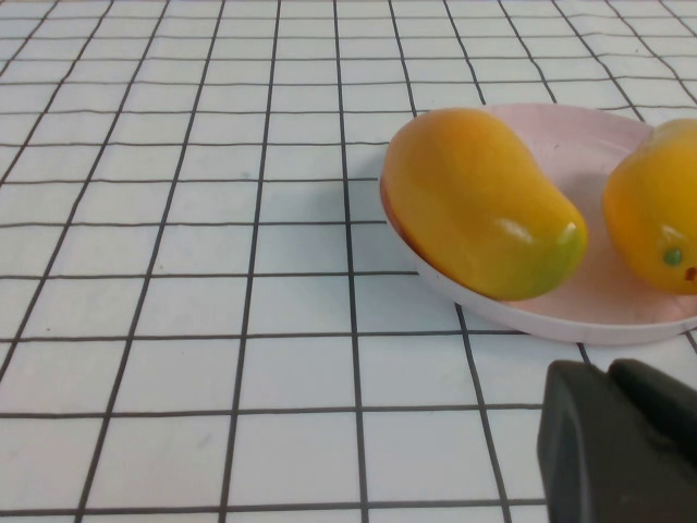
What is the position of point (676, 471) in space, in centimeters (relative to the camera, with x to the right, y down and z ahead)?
(3.8, 2.3, 7.7)

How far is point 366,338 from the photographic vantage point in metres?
0.286

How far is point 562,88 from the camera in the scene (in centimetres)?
46.1

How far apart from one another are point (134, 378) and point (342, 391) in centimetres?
8.5

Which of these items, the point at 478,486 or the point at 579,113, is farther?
the point at 579,113

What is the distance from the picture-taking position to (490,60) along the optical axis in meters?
0.495

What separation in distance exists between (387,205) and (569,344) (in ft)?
0.347

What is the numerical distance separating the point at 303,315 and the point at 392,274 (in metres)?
0.050

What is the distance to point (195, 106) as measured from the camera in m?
0.440

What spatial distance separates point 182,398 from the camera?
26.2 centimetres

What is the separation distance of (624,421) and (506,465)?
161 millimetres

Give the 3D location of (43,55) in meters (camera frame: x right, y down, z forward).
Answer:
(-0.226, -0.162, 0.497)

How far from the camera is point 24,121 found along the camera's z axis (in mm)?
423

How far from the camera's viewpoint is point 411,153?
0.300 m

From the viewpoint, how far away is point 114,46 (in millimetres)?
509

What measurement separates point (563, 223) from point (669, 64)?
1.032 ft

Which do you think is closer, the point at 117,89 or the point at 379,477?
the point at 379,477

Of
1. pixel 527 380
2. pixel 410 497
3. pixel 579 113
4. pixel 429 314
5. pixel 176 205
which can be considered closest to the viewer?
pixel 410 497

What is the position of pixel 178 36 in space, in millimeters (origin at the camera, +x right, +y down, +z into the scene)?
(-131, -185, 523)

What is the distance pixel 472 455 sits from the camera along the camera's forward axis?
0.242 metres

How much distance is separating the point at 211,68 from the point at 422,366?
1.012 feet

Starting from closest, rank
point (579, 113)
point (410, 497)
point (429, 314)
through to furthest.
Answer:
point (410, 497) < point (429, 314) < point (579, 113)

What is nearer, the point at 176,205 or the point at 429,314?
the point at 429,314
